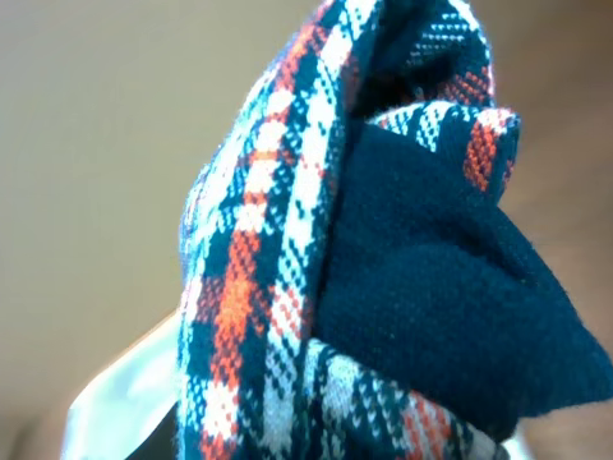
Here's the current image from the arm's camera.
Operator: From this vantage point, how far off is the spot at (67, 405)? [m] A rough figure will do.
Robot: About 0.89 metres from the camera.
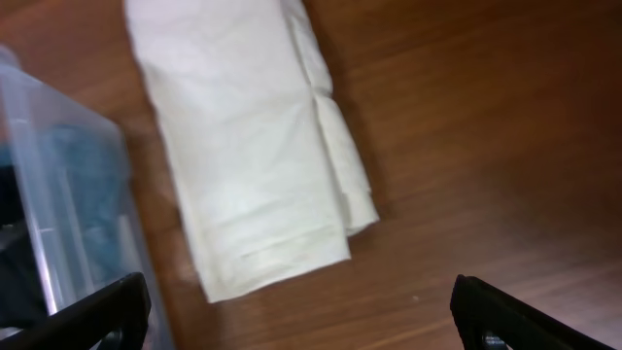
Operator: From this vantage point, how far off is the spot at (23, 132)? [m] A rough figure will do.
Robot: About 0.22 metres from the camera.
